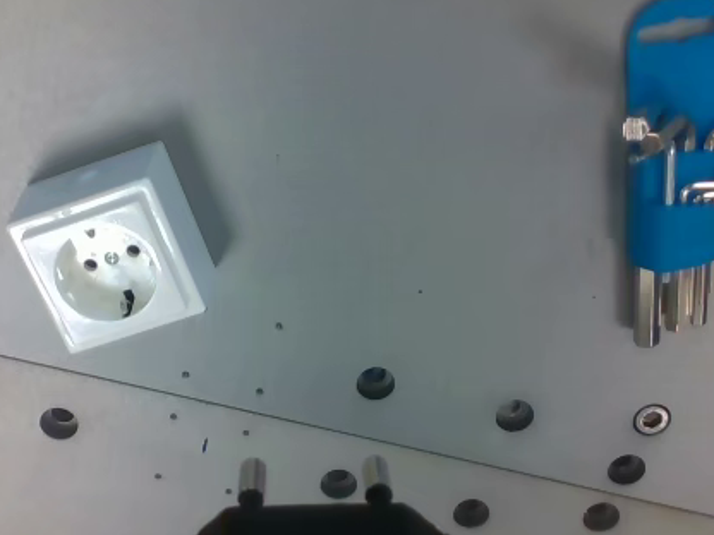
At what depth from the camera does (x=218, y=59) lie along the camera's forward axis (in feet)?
1.394

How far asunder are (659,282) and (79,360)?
0.855 ft

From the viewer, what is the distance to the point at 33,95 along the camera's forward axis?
0.426m

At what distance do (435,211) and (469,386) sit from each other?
0.091 metres

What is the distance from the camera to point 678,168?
1.435 ft

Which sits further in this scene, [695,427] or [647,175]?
[695,427]

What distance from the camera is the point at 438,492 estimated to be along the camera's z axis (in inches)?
20.45

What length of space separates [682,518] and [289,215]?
25.7 cm

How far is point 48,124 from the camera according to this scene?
431mm

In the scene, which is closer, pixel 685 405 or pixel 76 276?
pixel 76 276

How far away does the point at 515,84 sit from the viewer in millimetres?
438

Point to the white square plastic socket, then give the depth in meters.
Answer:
(110, 254), 0.421 meters

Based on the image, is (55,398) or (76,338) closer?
(76,338)

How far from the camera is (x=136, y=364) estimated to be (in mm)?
479

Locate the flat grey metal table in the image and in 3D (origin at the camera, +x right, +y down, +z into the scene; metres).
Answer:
(428, 115), at (0.029, -0.063, 0.441)

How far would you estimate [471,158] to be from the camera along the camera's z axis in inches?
17.71

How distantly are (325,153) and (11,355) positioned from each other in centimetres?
17.3

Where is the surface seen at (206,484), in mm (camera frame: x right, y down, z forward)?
(-74, 107, 509)

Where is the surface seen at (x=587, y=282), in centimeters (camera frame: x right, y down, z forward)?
(10.2, 0.7, 47.7)
